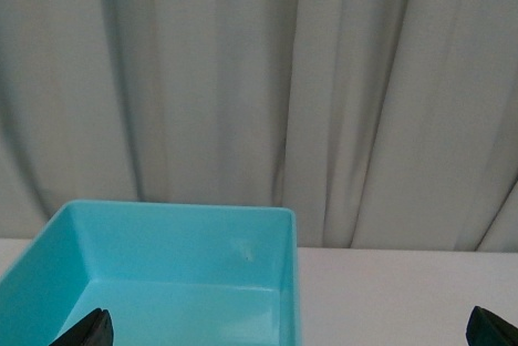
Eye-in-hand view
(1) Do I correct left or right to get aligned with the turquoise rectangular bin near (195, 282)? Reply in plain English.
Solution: left
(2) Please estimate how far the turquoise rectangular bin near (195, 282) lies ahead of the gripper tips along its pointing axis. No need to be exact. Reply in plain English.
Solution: 32 cm.
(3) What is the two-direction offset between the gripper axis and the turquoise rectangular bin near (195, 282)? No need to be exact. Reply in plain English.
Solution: The gripper should go 6 cm left and 24 cm down.
